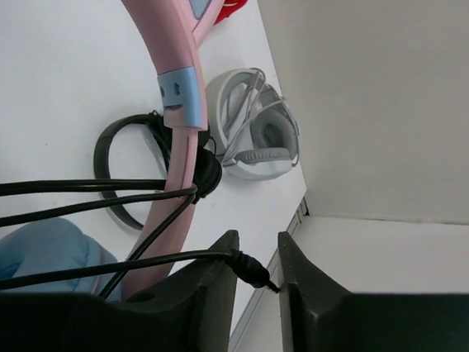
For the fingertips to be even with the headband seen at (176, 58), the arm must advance 1.1 inches.
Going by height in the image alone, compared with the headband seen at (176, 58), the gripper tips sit lower.
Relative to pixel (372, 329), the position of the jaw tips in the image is higher.
